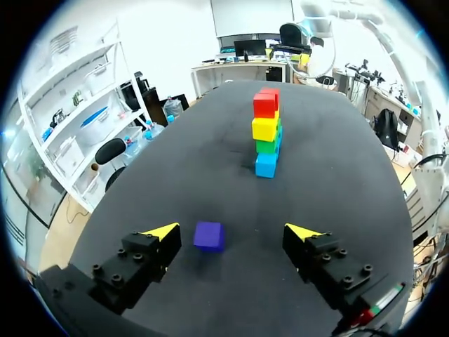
Input: Is the blue cube at pixel [265, 161] wider than 2 centimeters in width? (yes/no)
Output: yes
Input: On screen, must the purple cube at pixel [209, 233] move down or up to reach the yellow cube at pixel [264, 126]?
Output: up
Input: Using the purple cube at pixel [209, 233] as the anchor, which vertical direction in the image is the red cube at pixel [265, 107]? Answer up or down.
Output: up
Input: Image-space vertical direction of the red cube at pixel [265, 107] relative to the blue cube at pixel [265, 161]: up or down?
Output: up
